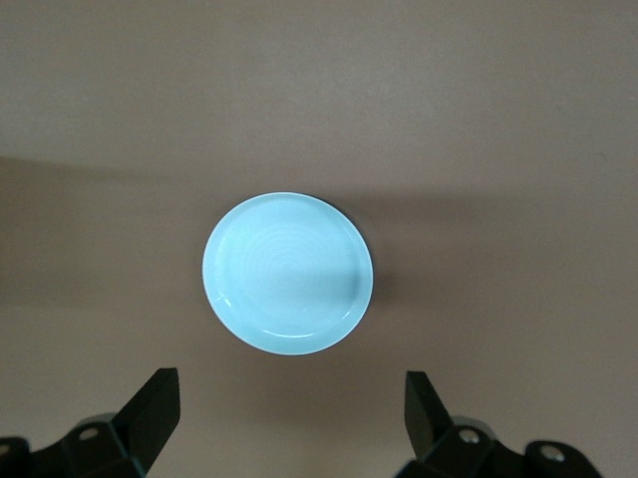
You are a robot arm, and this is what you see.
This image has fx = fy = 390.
[request] Depth to the surface at (613, 267), please.
A) 34 inches
B) 16 inches
[reply] B
[request] I want to know how far the light-blue plate at (287, 271) is from the camera.
A) 8 inches
B) 12 inches
C) 5 inches
D) 17 inches
[reply] D
[request] dist the light-blue plate at (287, 271) to the surface at (354, 20)?
A) 10 inches
B) 15 inches
[reply] A
